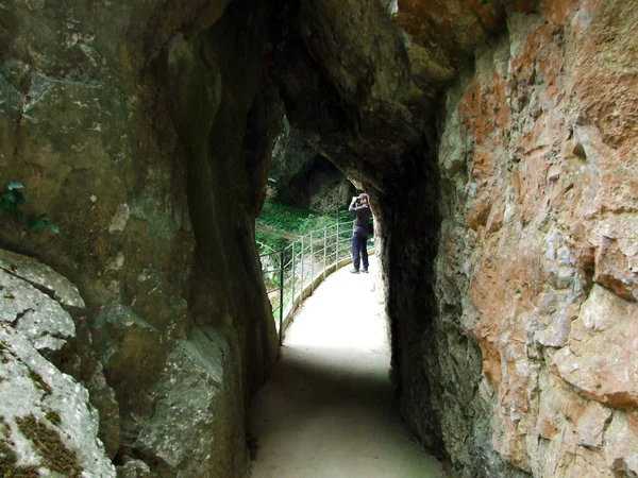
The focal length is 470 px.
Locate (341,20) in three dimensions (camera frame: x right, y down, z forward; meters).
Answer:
(0.22, -2.13, 4.58)

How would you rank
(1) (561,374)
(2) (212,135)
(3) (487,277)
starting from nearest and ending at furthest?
(1) (561,374) < (3) (487,277) < (2) (212,135)

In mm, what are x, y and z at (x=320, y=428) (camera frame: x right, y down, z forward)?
(19, 2207, 5465)

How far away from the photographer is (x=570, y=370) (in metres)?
2.37

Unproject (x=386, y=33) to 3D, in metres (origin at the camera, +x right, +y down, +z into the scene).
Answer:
(0.59, -1.81, 4.14)

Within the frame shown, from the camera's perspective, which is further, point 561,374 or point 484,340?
point 484,340

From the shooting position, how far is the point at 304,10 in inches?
214

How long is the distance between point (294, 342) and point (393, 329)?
7.73ft

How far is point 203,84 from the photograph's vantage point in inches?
170

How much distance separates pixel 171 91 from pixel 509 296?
304cm

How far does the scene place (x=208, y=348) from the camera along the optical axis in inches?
149

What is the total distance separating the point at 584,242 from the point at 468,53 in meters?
1.96

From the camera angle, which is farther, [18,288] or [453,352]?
[453,352]

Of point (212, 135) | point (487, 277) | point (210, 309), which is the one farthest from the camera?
point (212, 135)

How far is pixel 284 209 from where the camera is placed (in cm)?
1991

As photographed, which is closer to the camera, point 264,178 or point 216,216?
point 216,216

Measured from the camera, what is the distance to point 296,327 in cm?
985

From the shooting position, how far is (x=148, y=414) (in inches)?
122

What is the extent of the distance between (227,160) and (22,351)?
3.70 metres

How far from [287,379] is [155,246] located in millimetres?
4201

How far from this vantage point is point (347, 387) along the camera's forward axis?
6.86m

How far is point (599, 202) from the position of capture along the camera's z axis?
217 centimetres

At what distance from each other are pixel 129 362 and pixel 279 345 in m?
5.47
